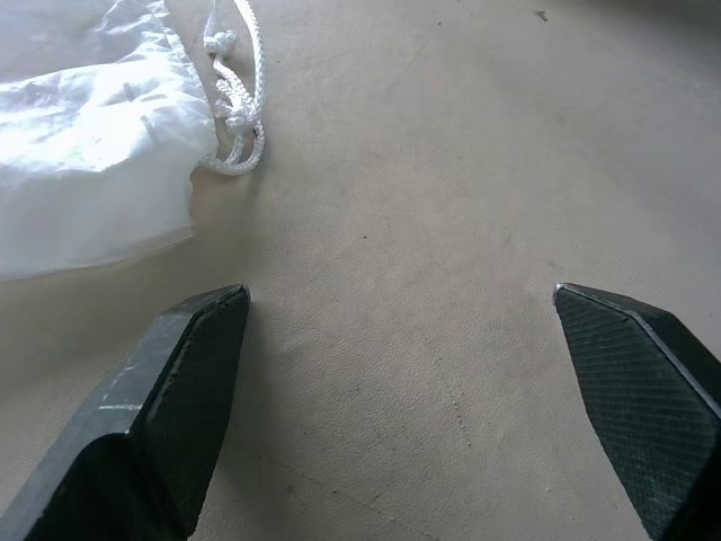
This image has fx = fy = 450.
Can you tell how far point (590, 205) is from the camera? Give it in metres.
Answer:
0.14 metres.
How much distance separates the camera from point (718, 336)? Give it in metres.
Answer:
0.12 metres.
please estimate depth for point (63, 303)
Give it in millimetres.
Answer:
94 millimetres.
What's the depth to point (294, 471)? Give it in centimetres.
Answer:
9 centimetres.
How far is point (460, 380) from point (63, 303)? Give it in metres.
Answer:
0.09 metres.
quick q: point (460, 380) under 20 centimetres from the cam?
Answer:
Yes.
